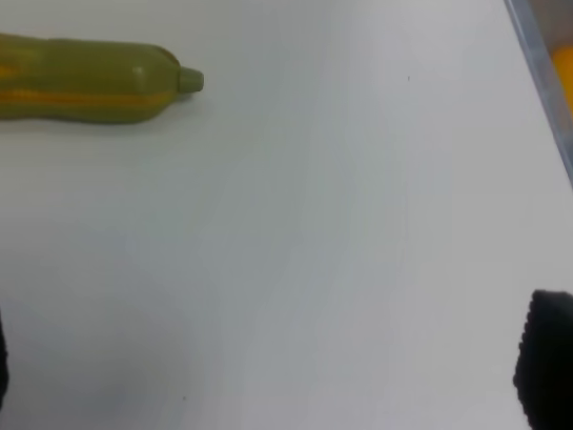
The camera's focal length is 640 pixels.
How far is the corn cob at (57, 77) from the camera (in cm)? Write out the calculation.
Real size ~ 4.8 cm
Edge pixels: (56, 118), (59, 39)
Apparent size = sqrt((59 - 56)**2 + (118 - 39)**2) = 79 px
Distance = focal length * real size / apparent size = 640 * 4.8 / 79 = 38.9 cm
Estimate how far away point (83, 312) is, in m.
0.355
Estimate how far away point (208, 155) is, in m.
0.404
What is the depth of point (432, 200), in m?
0.398
